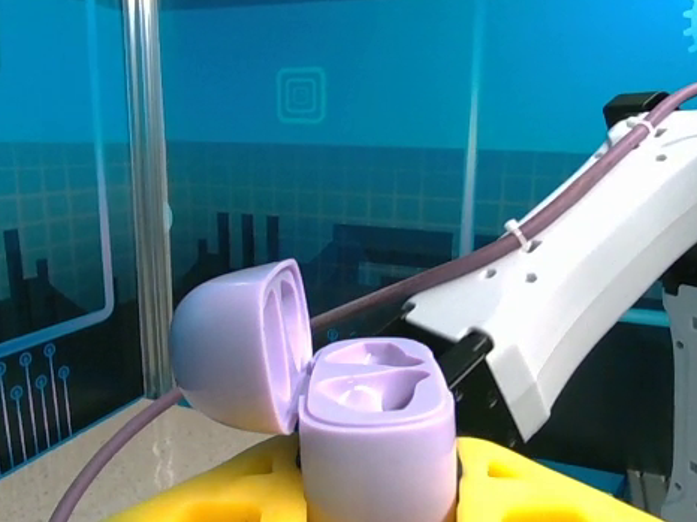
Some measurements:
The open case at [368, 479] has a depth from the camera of 67 mm.
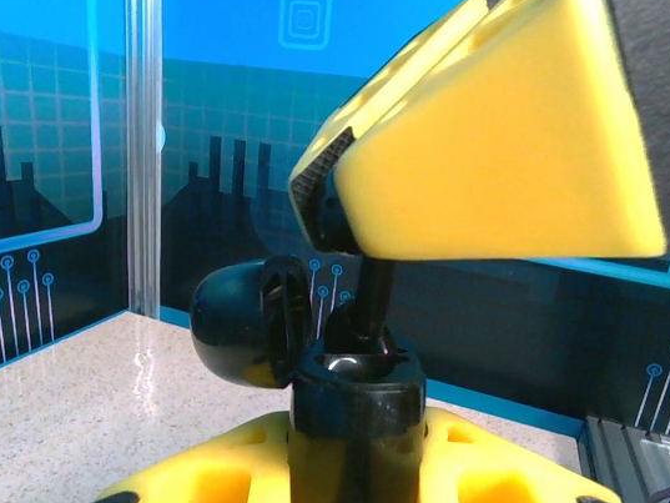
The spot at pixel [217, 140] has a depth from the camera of 761 mm.
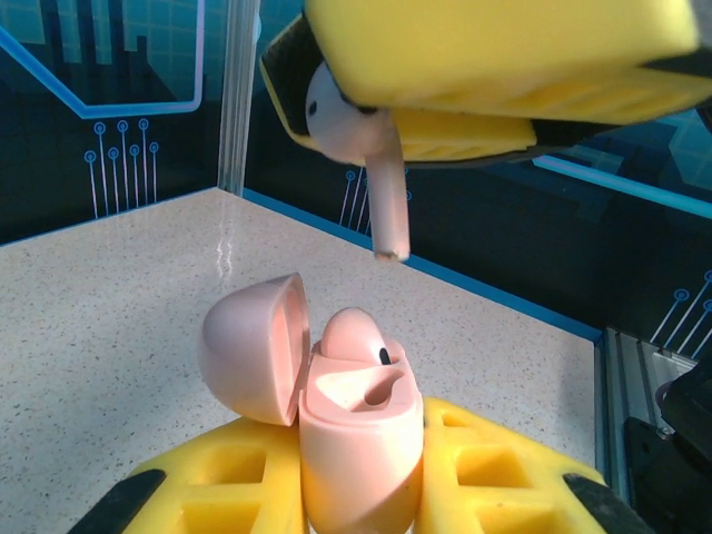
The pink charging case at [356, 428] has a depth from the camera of 61 mm.
